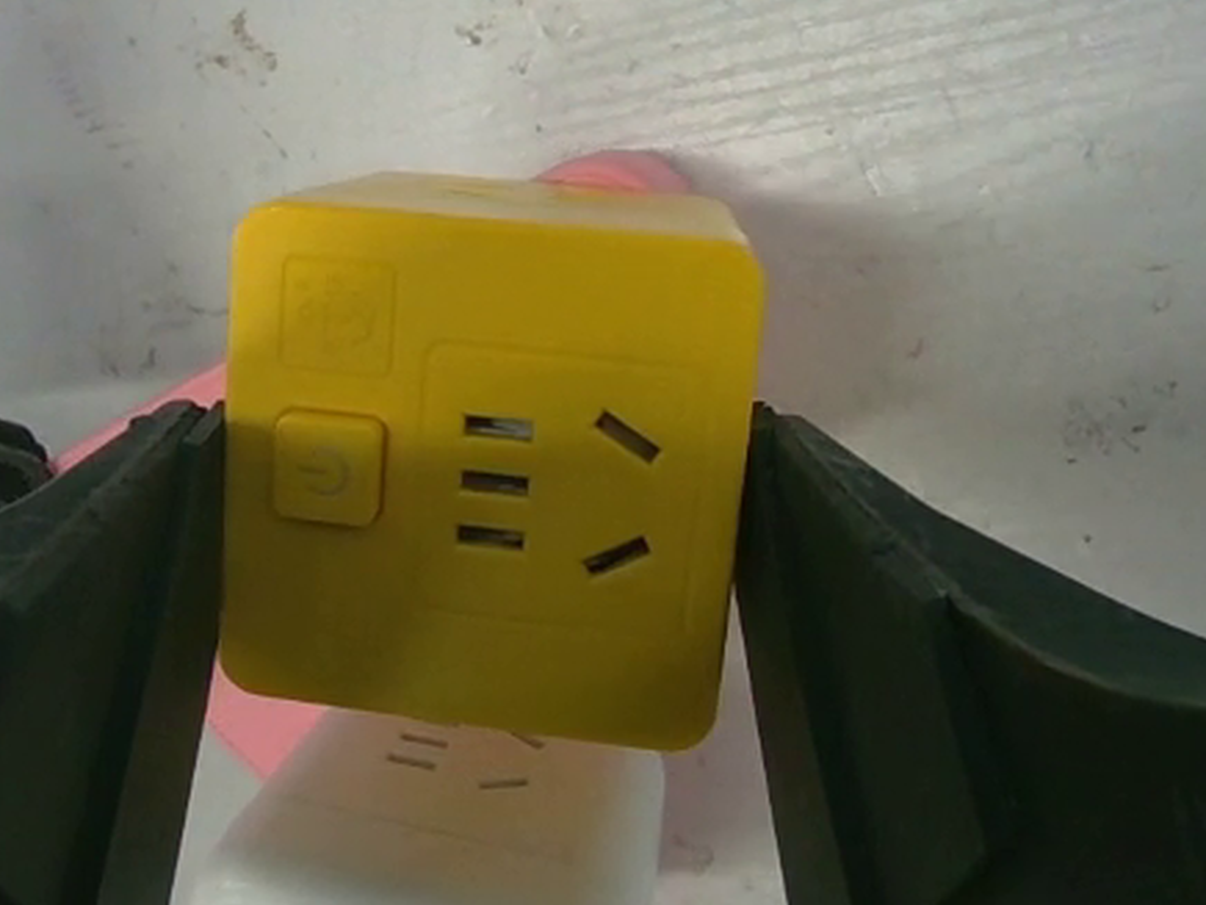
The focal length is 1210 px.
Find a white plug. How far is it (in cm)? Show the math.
Location: (430, 837)
Opposite edges: (230, 830), (656, 830)
Span in the image = 656 - 230 = 426 px
Actual span ≈ 6.0 cm
Depth = focal length * actual span / span in the image = 1210 * 6.0 / 426 = 17.0 cm
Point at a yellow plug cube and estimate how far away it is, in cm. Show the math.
Location: (493, 333)
Opposite edges: (228, 428), (740, 479)
Span in the image = sqrt((740 - 228)^2 + (479 - 428)^2) = 515 px
Actual span ≈ 5.7 cm
Depth = focal length * actual span / span in the image = 1210 * 5.7 / 515 = 13.4 cm
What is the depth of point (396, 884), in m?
0.153
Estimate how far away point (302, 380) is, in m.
0.133
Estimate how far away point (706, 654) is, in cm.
12.9
